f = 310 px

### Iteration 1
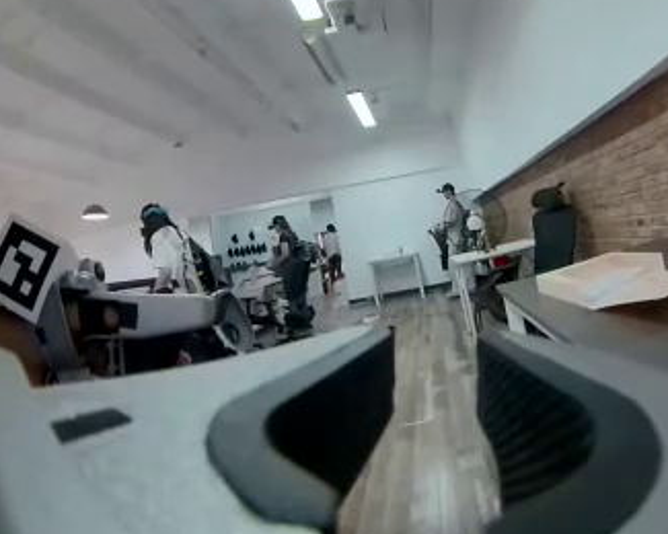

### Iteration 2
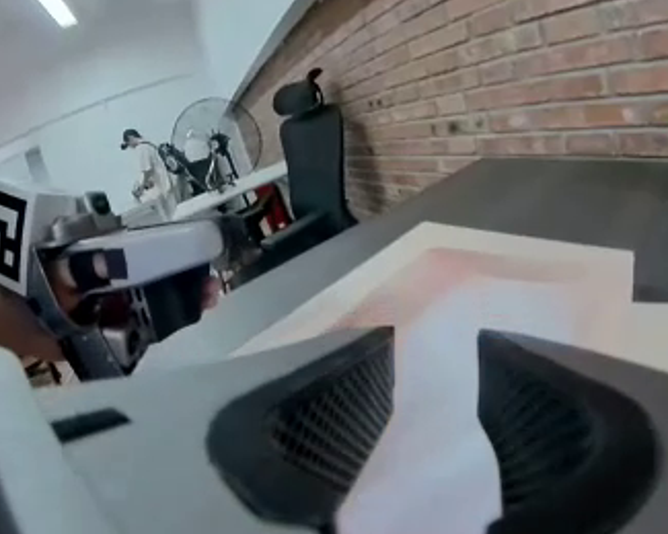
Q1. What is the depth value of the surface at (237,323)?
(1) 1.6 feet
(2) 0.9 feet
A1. 1

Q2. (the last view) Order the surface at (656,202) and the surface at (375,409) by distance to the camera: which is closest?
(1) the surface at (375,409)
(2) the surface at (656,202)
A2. 1

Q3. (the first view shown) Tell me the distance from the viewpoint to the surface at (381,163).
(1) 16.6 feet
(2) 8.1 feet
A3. 1

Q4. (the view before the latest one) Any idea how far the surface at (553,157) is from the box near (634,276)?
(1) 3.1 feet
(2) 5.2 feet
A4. 2

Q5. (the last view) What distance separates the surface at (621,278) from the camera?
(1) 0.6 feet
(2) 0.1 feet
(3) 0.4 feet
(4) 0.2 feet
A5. 1

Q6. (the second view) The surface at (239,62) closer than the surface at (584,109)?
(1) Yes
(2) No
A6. 2

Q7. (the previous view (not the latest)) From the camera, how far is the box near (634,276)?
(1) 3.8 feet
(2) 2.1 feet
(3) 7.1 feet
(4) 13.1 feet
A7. 2

